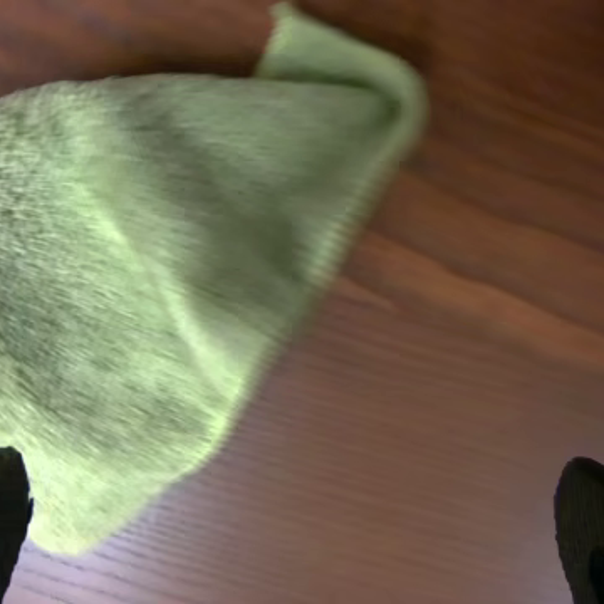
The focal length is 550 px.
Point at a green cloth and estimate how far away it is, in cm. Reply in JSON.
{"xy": [47, 262], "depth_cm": 19.7}
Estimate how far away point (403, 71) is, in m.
0.186
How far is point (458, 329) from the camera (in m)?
0.210
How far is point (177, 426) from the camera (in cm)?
21.1
